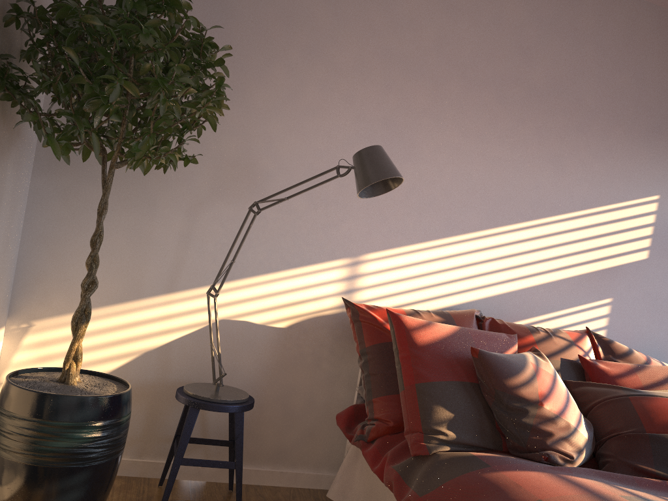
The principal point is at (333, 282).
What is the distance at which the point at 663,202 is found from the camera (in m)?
3.39

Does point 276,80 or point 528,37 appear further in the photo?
point 528,37

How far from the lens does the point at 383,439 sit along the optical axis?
2.41 meters

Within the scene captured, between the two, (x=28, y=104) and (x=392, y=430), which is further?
(x=392, y=430)

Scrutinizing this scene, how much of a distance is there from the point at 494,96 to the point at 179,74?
1.91 m

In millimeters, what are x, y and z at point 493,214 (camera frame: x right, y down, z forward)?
(854, -361, 3094)

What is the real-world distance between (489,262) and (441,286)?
1.01 ft

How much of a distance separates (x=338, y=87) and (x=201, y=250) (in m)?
1.04

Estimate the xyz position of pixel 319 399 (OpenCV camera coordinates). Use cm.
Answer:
(-7, 59, 290)

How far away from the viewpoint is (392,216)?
116 inches

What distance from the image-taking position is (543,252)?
319 cm

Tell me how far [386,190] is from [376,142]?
62 cm

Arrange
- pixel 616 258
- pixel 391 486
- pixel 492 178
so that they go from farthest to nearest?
pixel 616 258 > pixel 492 178 > pixel 391 486

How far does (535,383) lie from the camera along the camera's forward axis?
2.32 meters

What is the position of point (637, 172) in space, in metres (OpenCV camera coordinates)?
(1.75, -0.63, 3.33)

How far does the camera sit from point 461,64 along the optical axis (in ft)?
9.81

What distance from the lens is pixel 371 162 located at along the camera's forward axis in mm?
2211

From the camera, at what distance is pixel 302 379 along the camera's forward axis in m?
2.86

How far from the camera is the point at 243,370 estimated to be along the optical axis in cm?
278

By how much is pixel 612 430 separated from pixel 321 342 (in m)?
1.34

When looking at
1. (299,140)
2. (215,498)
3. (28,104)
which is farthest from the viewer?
(299,140)

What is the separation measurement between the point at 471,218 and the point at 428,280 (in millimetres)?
405

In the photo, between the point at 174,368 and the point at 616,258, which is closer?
the point at 174,368
